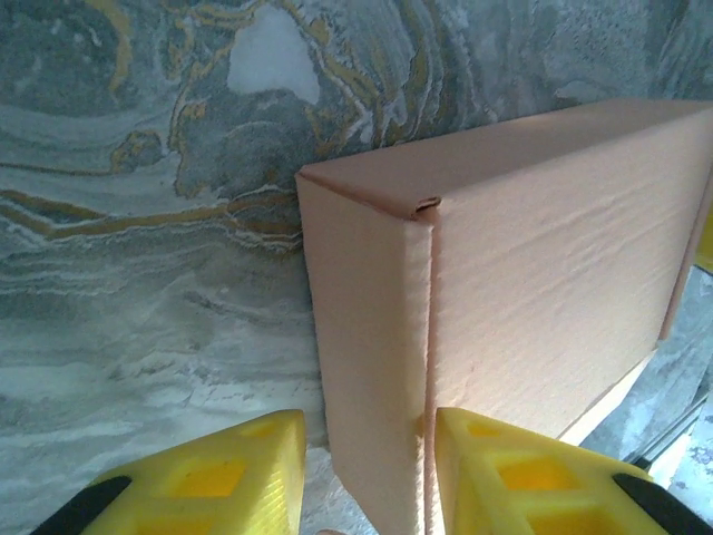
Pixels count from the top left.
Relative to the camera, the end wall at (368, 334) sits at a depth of 10 cm.
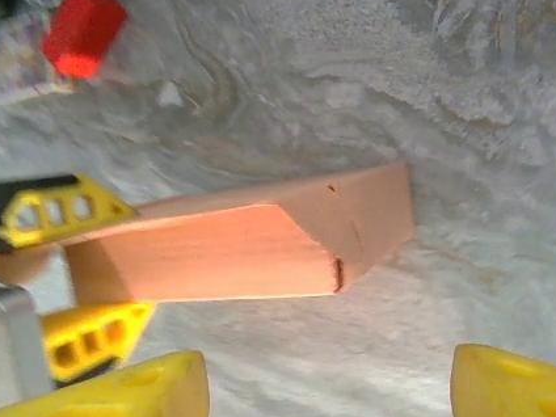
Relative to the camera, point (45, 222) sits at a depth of 22 cm.
